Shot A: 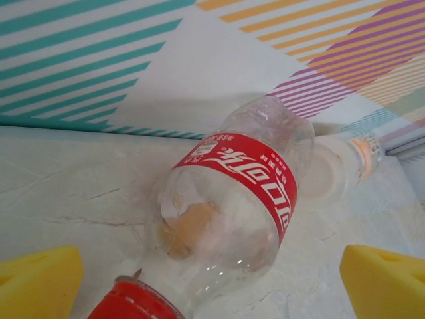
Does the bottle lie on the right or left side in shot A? Right
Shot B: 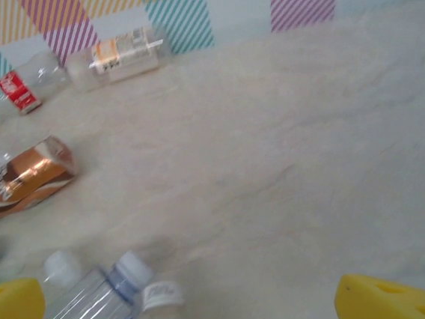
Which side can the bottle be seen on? Left
